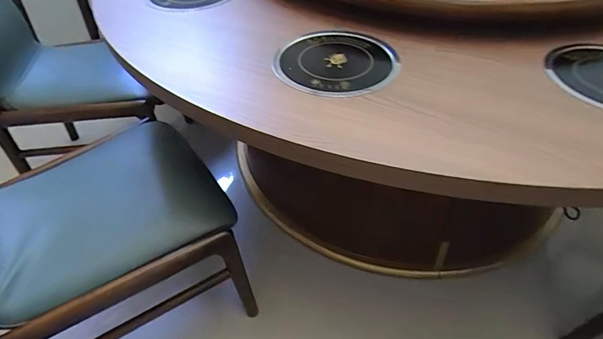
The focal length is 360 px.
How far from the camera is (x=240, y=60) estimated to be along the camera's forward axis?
2.116 feet

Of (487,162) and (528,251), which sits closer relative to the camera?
(487,162)

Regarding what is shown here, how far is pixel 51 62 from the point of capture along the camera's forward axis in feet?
3.988

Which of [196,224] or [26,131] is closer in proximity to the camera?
[196,224]

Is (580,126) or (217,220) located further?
(217,220)

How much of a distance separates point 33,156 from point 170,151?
0.540 metres

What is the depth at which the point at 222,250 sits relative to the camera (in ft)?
2.504

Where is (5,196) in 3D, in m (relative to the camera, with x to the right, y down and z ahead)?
(-0.675, 0.061, 0.830)

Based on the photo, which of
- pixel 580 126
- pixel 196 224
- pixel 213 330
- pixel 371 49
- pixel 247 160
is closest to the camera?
pixel 580 126

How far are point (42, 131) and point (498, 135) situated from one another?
1627 millimetres

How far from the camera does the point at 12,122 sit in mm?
1075

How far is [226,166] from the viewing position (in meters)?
1.360

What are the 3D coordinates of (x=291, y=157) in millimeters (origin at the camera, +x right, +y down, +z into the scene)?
(-14, -18, 516)

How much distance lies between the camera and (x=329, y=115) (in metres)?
0.519

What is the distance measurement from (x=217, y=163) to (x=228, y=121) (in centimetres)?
87.9

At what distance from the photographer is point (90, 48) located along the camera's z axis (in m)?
1.323

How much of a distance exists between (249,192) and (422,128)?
2.906ft

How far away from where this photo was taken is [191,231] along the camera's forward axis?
78.3 centimetres

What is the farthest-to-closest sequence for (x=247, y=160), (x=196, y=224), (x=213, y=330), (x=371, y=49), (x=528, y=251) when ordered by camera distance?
(x=247, y=160) > (x=528, y=251) > (x=213, y=330) > (x=196, y=224) > (x=371, y=49)

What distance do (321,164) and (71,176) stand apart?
701 millimetres

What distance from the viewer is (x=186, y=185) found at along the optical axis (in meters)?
0.845

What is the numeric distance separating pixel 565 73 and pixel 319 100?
1.452 feet

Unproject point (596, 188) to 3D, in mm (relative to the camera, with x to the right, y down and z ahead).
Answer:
(352, 23, 434)
